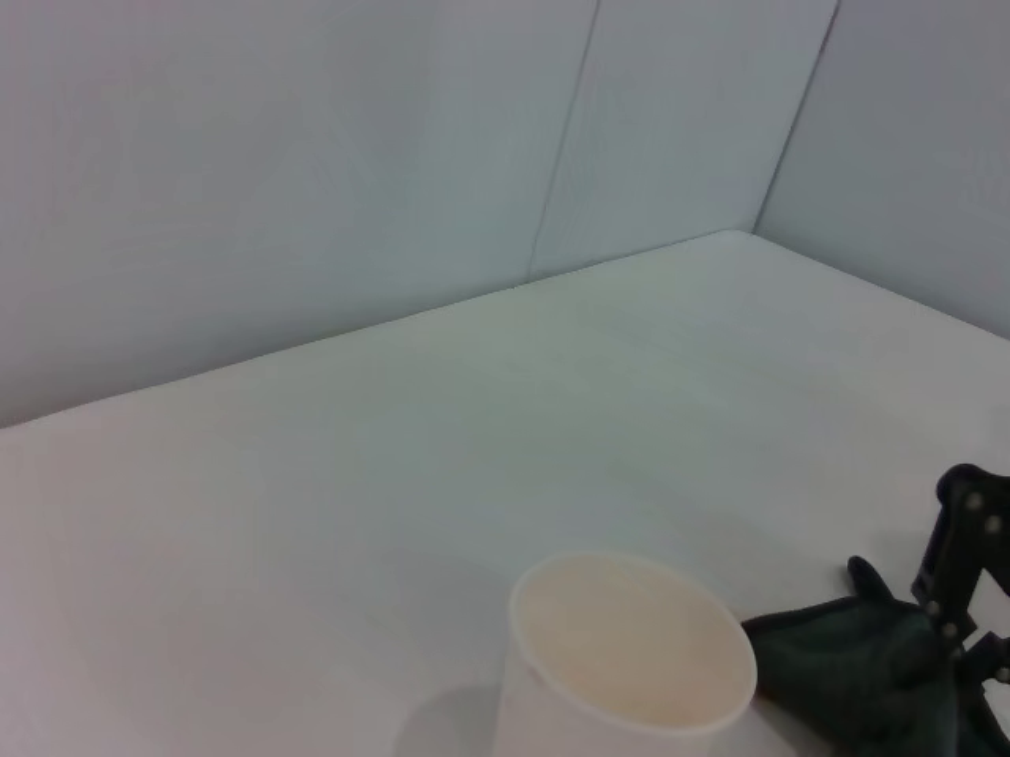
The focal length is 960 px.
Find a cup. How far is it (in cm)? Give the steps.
Pixel: (628, 663)
Opposite edges: (508, 655), (753, 655)
Apparent size = 753 - 508 = 245 px
Physical size ~ 7.3 cm
Distance from the camera = focal length * physical size / apparent size = 960 * 7.3 / 245 = 28.6 cm
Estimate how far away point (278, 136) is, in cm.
48.6
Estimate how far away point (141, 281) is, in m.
0.469
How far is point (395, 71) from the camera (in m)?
0.522
